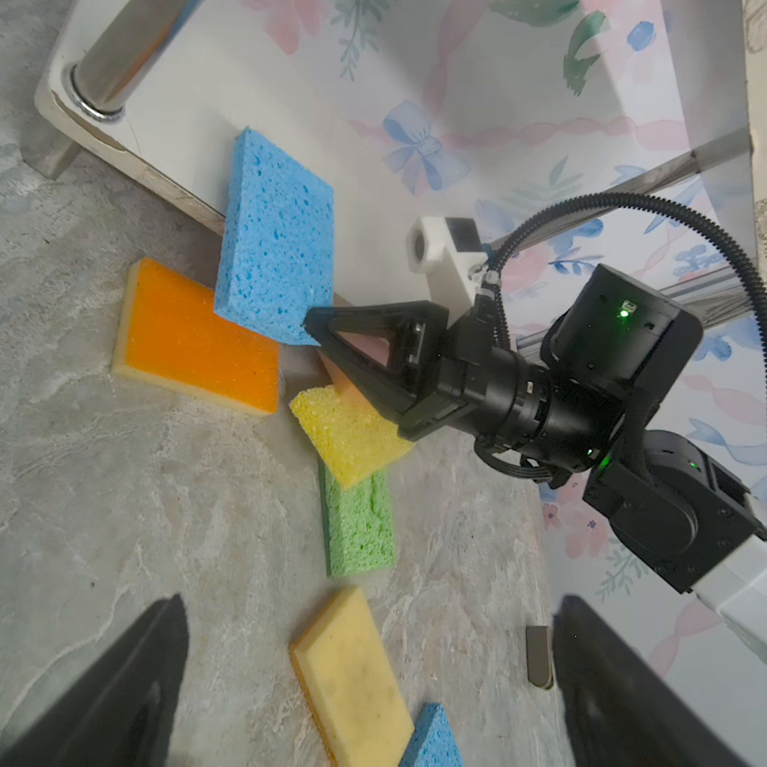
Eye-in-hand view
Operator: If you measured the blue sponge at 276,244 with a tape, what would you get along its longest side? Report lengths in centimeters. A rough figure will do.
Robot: around 12 centimeters
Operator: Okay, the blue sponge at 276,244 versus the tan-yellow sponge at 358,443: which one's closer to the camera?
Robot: the blue sponge
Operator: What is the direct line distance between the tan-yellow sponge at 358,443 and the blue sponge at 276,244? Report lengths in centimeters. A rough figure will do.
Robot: around 17 centimeters
